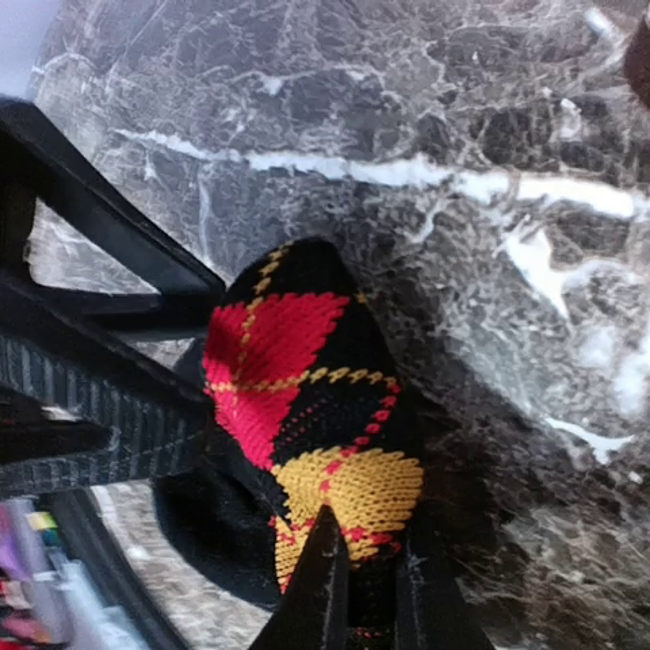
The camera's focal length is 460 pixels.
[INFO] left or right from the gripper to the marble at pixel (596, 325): Right
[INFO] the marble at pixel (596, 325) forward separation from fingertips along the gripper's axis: 0.4 inches
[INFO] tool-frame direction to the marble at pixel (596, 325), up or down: Up
